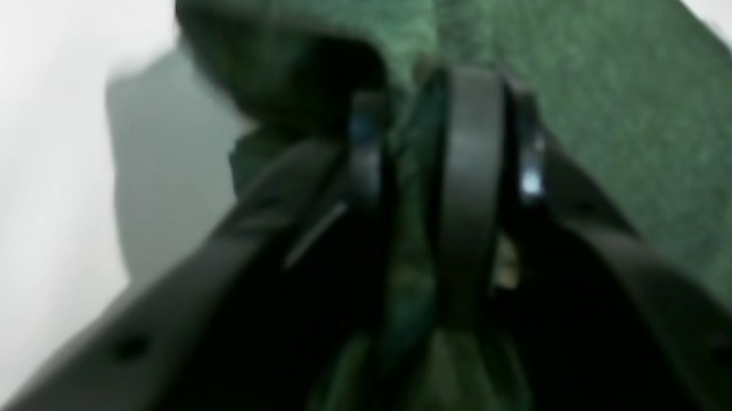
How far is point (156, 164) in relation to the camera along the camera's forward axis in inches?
5.79

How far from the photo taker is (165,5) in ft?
0.501

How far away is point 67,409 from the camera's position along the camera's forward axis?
0.059 meters

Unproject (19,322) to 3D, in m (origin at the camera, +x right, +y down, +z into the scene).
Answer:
(-0.066, 0.022, 0.131)

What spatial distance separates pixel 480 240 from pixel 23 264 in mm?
92

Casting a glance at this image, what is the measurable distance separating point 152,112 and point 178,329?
0.301 feet

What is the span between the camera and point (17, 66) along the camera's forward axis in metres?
0.136

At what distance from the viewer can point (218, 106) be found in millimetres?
156

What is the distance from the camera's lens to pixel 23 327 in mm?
131

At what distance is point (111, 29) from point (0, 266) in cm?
5.6

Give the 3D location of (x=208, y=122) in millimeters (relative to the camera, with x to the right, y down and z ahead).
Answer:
(-37, -20, 154)

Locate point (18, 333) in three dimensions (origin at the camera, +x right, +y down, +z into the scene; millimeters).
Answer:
(-66, 24, 131)

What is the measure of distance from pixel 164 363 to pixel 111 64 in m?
0.101

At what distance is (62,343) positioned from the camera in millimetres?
134

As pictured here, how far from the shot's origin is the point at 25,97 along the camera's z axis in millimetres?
136

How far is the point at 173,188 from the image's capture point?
0.485 ft
